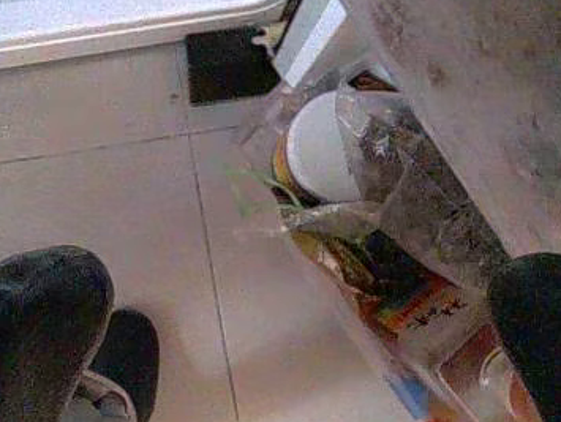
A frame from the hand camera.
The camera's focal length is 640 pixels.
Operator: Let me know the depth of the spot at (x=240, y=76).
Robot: The camera is 61.2 centimeters from the spot at (x=240, y=76).
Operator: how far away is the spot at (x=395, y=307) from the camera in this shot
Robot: That's 38.2 centimeters.
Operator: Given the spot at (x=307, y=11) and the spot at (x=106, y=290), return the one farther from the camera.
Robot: The spot at (x=307, y=11) is the farther one.
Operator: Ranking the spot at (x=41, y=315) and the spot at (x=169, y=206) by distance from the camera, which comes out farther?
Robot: Farther: the spot at (x=169, y=206)
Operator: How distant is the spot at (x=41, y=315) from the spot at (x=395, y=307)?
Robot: Roughly 32.1 centimeters in a straight line.
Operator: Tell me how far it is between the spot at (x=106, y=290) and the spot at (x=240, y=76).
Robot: Roughly 52.6 centimeters.
